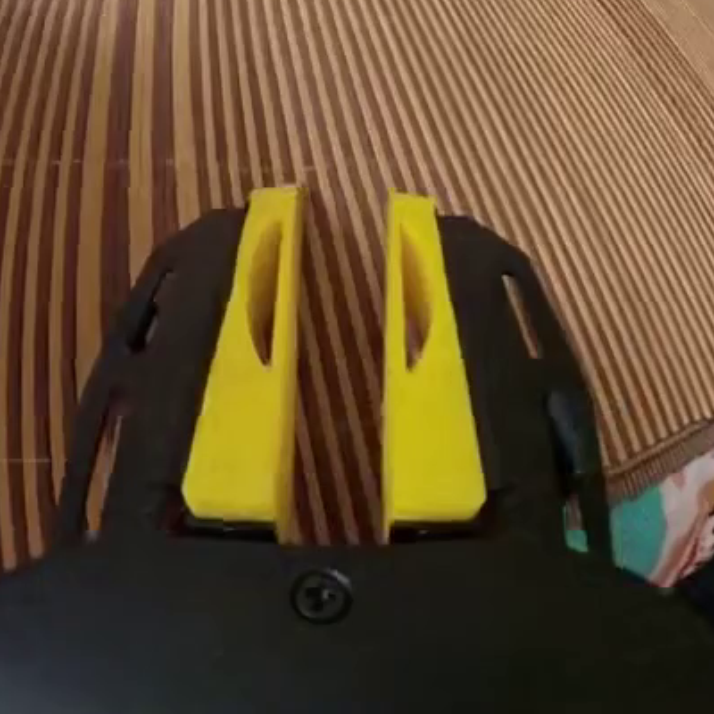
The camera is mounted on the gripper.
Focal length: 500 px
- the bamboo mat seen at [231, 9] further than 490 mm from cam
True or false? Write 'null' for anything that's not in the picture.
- false
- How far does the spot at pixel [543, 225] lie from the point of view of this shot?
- about 221 mm
